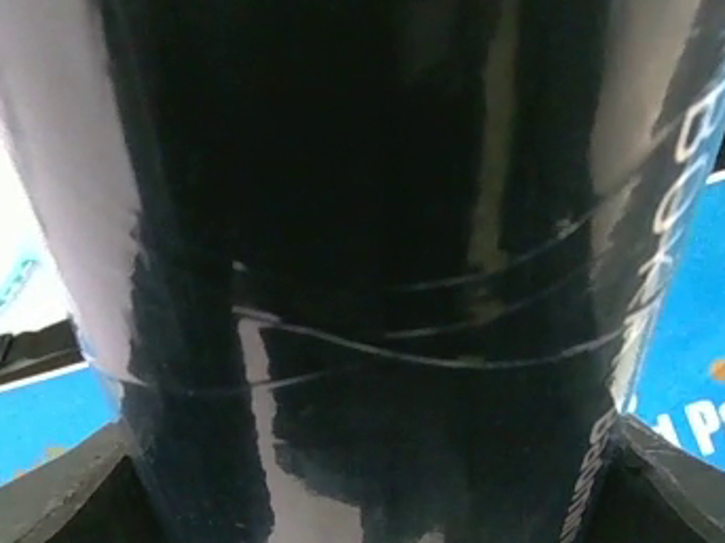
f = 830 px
- estimated 3D distance, the point at [381, 110] to the point at [552, 265]: 2 centimetres
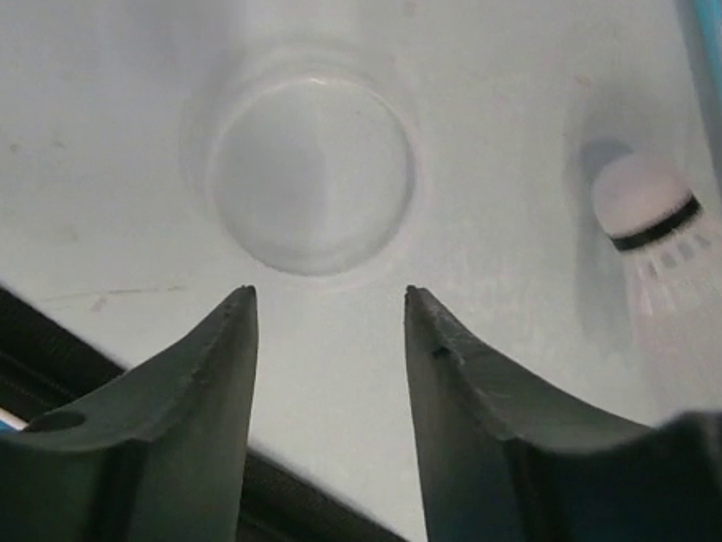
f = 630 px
- estimated 3D distance, the point at [13, 57] to the point at [666, 358]: 23 centimetres
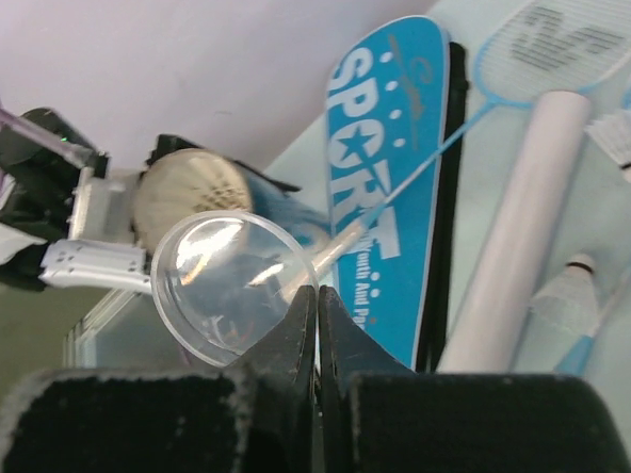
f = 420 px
- estimated 3D distance, the point at [179, 271] to the point at [486, 271]: 38 centimetres
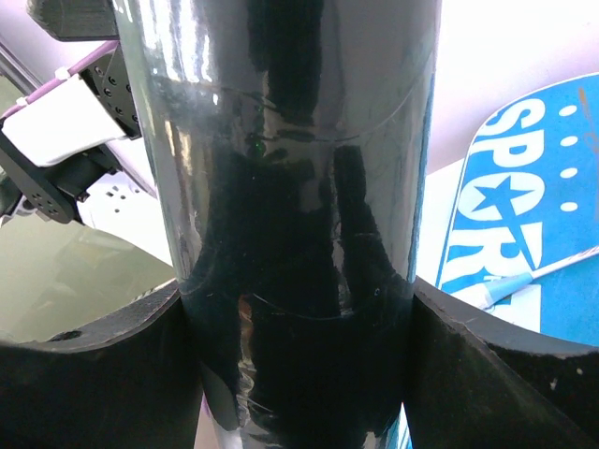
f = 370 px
- estimated 3D distance, the point at [539, 280] to the point at [228, 190]: 39 centimetres
